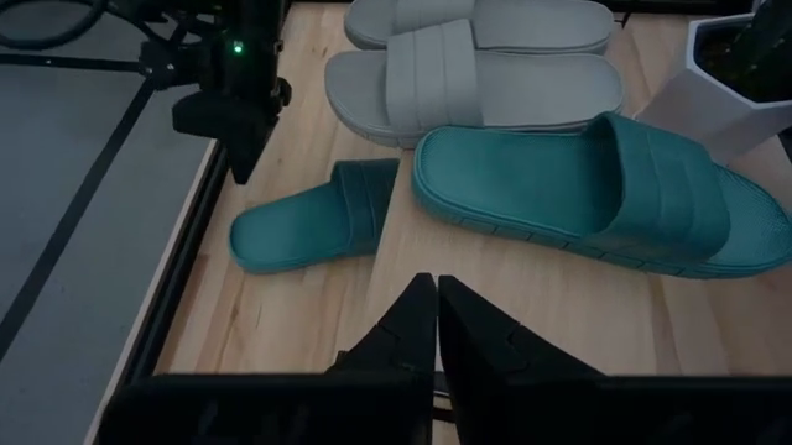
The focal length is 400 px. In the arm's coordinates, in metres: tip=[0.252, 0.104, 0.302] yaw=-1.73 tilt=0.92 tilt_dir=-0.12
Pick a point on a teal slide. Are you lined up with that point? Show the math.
Teal slide: pixel (254, 235)
Spot straight below the gripper: (433, 425)
Offset right in the image ≈ -0.191 m
Offset up in the image ≈ 0.190 m
Image right, in the arm's axes = (cos(yaw), sin(yaw)) = (cos(-1.73), sin(-1.73)) = (-0.159, -0.987)
Image up, in the arm's axes = (-sin(yaw), cos(yaw)) = (0.987, -0.159)
Move = offset right × image right + offset up × image up = -0.191 × (-0.159, -0.987) + 0.190 × (0.987, -0.159) = (0.218, 0.158) m
Target = tip + move = (0.252, 0.104) + (0.218, 0.158) = (0.470, 0.262) m
Length of the move = √(0.218² + 0.158²) = 0.269 m
Lined up (within 0.02 m)? 0.269 ≥ 0.02, so no
